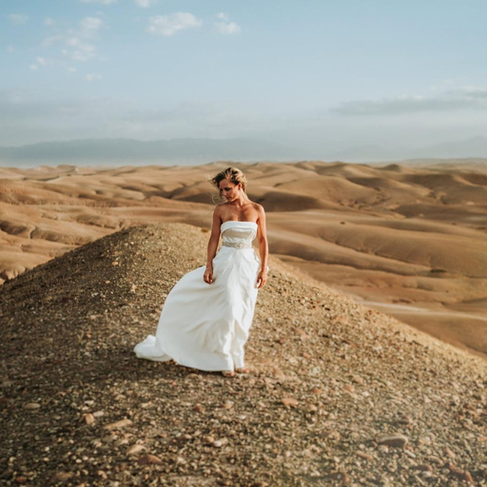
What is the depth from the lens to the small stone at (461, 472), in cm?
508.6
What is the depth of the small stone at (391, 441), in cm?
526.6
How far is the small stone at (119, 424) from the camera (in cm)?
489.5
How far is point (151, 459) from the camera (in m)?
4.426
